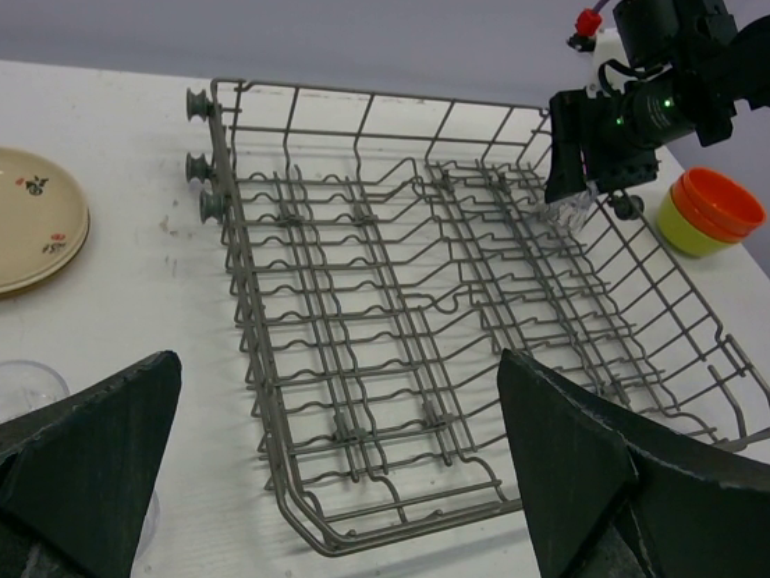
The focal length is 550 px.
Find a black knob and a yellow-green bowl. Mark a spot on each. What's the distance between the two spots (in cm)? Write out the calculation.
Black knob: pixel (198, 170), depth ≈ 51.5 cm
Yellow-green bowl: pixel (678, 230), depth ≈ 71.1 cm
Offset across the image ≈ 57.4 cm
Depth offset = 71.1 − 51.5 = 19.6 cm
Straight-line distance = √(offset across the image² + depth offset²) = √(57.4² + 19.6²) = 60.7 cm
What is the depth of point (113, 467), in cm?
11.0
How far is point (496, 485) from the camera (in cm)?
42.6
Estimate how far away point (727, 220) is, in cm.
67.1
